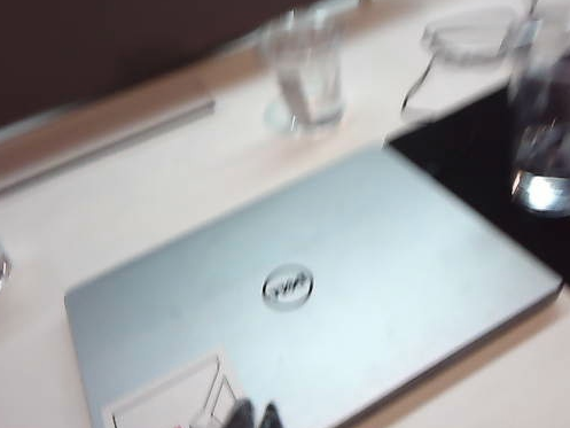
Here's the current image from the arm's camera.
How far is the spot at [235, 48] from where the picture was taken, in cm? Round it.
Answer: 78 cm
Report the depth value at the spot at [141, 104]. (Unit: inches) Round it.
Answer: 28 in
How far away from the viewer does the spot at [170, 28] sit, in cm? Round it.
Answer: 72 cm
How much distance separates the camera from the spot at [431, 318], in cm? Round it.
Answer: 36 cm
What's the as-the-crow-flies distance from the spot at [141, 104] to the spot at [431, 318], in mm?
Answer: 510 mm
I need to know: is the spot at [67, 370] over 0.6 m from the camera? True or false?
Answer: false
